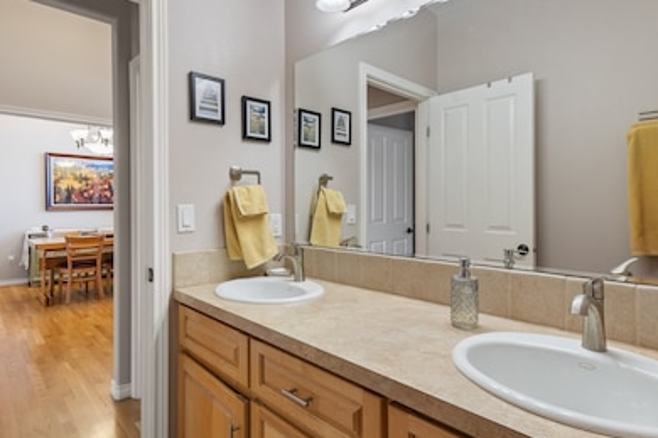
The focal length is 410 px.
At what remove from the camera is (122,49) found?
8.16 feet

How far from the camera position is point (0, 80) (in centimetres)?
368

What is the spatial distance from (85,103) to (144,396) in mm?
3704

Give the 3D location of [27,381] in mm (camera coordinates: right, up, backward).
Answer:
(-1963, -1062, -2810)

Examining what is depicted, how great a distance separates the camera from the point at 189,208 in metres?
1.75

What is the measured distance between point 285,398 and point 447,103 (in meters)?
1.06

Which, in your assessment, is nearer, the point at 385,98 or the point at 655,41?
the point at 655,41

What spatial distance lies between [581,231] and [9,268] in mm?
7386

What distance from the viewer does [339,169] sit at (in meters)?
1.87

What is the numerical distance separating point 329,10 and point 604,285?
1.50 meters

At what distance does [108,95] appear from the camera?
4544mm

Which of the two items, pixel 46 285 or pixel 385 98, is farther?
pixel 46 285

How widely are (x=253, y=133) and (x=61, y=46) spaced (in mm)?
2976

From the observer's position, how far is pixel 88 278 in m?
5.22

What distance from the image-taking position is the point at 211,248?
1.84 metres

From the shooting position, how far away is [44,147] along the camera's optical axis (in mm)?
6481

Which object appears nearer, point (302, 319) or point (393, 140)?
point (302, 319)

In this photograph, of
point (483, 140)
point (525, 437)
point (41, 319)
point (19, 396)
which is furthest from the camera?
point (41, 319)

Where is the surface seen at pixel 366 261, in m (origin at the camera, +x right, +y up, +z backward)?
(0.16, -0.17, -1.68)

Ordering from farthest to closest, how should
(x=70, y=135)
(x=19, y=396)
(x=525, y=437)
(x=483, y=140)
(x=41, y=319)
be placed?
(x=70, y=135) → (x=41, y=319) → (x=19, y=396) → (x=483, y=140) → (x=525, y=437)

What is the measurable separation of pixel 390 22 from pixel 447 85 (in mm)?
419

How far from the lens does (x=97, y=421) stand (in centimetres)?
231

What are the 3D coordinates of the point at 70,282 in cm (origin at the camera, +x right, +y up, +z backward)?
(-306, -74, -504)
